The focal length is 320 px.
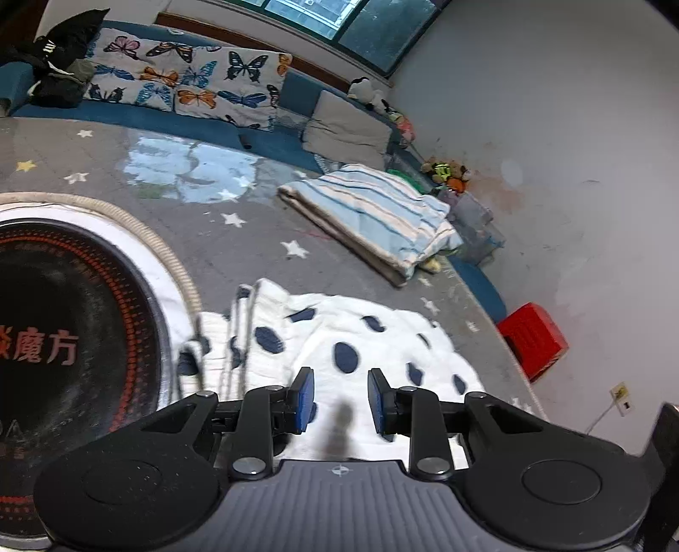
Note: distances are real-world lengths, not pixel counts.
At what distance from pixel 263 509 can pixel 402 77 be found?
297.6cm

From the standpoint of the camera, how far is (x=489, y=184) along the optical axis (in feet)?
5.499

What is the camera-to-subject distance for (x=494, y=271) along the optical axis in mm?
1657

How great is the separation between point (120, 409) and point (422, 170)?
206.1 centimetres

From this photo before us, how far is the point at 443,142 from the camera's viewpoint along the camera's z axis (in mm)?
1936

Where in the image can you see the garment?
[242,336]

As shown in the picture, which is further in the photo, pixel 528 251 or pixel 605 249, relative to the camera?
pixel 528 251

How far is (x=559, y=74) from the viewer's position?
46.77 inches

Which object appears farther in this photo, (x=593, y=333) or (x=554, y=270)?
(x=554, y=270)

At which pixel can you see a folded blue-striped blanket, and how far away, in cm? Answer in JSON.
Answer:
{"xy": [374, 217], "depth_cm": 38.3}

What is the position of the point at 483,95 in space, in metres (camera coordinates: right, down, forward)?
(0.956, -1.365, 1.645)

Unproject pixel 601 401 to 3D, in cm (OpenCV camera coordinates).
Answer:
(127.6, 50.7, 108.1)

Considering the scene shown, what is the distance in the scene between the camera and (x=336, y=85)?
191.6 centimetres

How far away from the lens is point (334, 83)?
74.81 inches

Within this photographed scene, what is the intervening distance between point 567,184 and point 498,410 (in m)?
1.779

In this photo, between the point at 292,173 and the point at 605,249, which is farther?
the point at 605,249

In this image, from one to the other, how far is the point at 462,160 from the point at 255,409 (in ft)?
6.993

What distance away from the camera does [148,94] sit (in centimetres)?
102.0

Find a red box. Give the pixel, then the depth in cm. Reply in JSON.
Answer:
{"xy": [533, 340], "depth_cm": 117.7}

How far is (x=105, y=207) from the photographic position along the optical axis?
20.9cm
